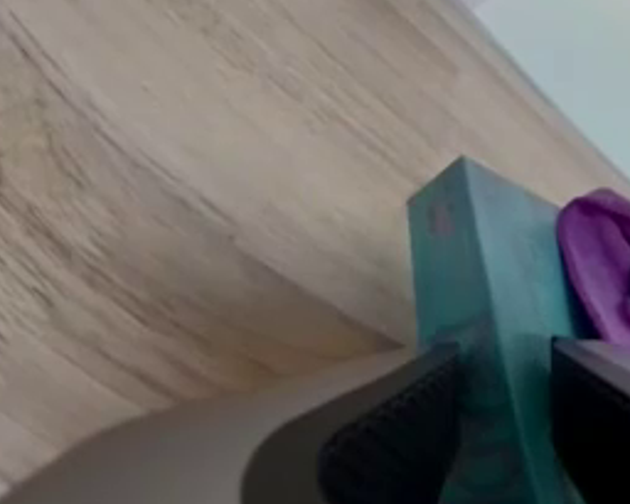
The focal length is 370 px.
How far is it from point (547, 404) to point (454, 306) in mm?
41

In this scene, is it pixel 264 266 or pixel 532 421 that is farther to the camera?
pixel 264 266

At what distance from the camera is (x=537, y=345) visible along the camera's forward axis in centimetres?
10.0

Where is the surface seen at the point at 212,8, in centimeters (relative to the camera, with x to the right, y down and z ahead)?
(-5.1, -9.7, 14.8)

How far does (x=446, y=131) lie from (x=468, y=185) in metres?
0.097

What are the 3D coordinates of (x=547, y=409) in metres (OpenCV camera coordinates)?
(0.060, 0.049, 0.091)

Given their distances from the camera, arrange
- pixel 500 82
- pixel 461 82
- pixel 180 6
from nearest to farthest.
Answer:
pixel 180 6 → pixel 461 82 → pixel 500 82

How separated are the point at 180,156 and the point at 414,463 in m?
0.104

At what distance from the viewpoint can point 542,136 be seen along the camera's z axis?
0.278 metres

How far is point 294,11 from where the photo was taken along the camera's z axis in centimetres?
17.5

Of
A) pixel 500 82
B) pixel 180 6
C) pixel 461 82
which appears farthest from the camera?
pixel 500 82

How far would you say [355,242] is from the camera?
5.32 inches

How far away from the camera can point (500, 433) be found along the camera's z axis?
0.301 feet

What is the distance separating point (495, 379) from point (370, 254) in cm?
6.0

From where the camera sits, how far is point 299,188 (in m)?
0.134

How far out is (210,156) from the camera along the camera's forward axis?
4.84 inches

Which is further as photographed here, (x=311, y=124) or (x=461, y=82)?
(x=461, y=82)

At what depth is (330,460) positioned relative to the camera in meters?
0.063

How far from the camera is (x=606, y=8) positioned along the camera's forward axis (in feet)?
1.547

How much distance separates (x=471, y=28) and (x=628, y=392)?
14.92 inches

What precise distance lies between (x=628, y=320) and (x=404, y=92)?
16.4 cm

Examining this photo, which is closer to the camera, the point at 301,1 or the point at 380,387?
the point at 380,387

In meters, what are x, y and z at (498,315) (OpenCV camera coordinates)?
(0.051, 0.021, 0.102)
